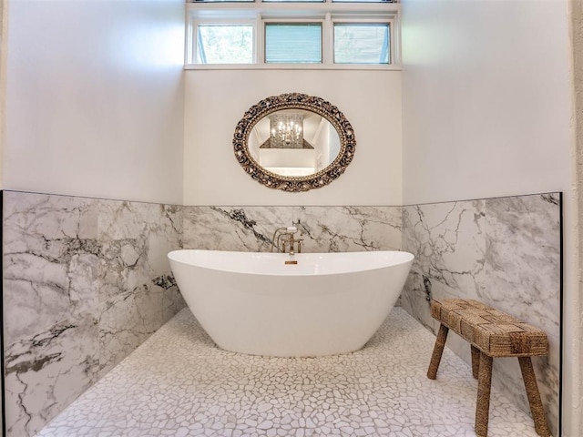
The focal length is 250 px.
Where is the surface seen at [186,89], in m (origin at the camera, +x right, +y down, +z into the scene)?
(-0.90, -1.11, 2.18)

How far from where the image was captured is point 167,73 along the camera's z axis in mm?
1853

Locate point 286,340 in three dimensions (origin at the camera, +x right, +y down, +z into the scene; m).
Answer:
(-0.03, 0.63, 1.32)

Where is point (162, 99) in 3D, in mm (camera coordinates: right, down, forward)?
(-912, -841, 1795)

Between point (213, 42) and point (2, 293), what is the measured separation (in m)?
2.41

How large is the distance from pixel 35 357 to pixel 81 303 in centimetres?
23

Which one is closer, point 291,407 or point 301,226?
point 291,407

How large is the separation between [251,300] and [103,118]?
1.14m

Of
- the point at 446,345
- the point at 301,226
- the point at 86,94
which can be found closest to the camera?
the point at 86,94

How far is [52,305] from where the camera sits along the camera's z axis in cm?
95

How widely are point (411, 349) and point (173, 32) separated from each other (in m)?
2.76

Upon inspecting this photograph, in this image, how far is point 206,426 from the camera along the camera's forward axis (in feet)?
3.04

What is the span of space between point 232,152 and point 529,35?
1858 millimetres

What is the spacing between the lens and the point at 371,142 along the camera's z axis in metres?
2.18

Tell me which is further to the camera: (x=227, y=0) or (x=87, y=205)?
(x=227, y=0)

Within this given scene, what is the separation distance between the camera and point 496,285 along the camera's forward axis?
112 cm

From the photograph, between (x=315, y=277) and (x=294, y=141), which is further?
(x=294, y=141)

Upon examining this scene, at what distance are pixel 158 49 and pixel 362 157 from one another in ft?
5.57

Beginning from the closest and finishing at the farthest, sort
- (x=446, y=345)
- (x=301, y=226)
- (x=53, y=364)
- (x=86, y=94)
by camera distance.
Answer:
(x=53, y=364)
(x=86, y=94)
(x=446, y=345)
(x=301, y=226)

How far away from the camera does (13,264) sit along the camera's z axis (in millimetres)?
827

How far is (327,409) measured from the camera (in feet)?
3.31

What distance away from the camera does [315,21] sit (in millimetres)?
2291

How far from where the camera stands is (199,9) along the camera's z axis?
2.24 metres
